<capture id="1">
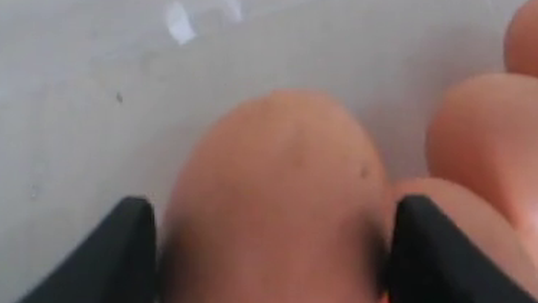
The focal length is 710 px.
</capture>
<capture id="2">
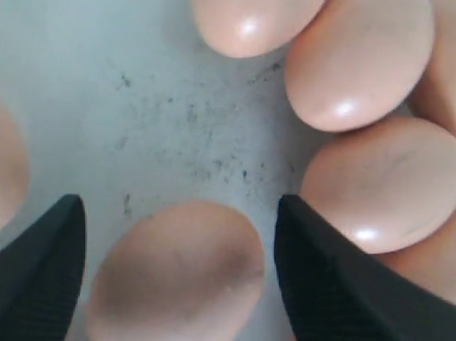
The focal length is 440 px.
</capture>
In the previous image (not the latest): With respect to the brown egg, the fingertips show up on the left side of the frame.
